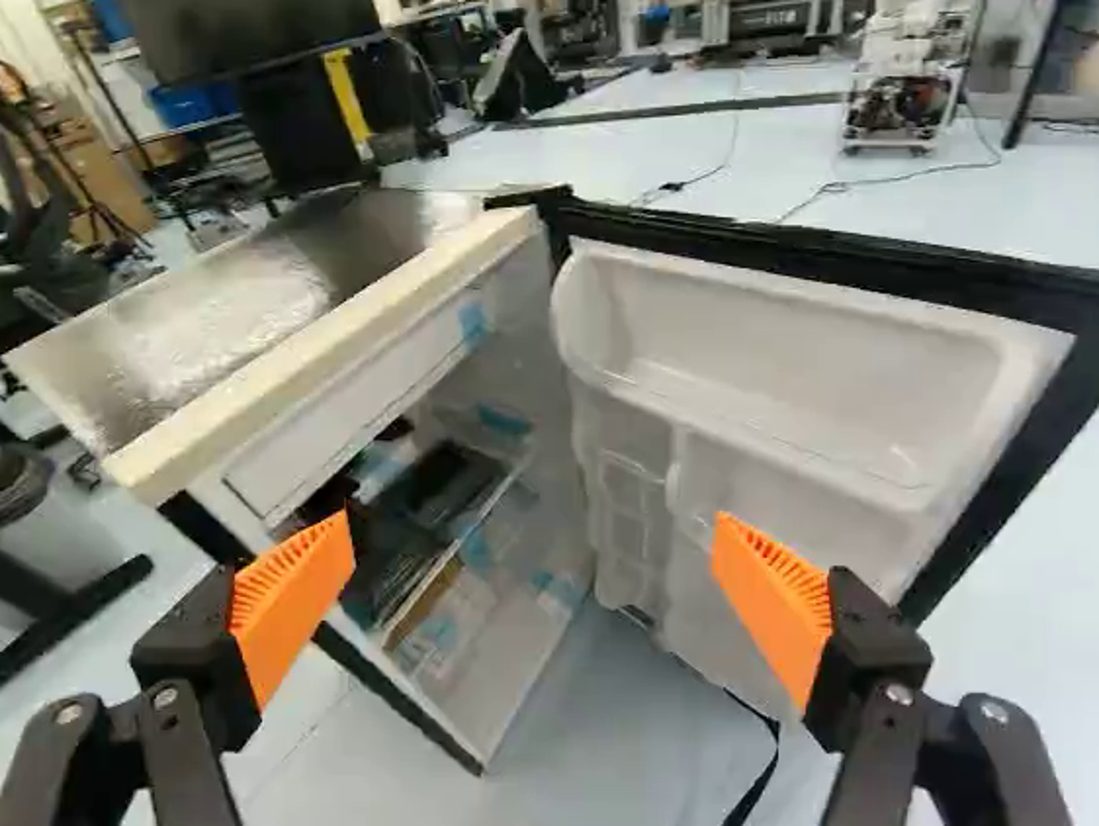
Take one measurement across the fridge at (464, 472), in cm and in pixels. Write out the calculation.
Real size ≈ 76.6 cm
Opposite edges: (57, 412), (984, 549)
Size in the image = sqrt((984 - 57)^2 + (549 - 412)^2) = 937 px
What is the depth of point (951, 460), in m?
0.33
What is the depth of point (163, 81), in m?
3.19
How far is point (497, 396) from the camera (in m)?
0.79
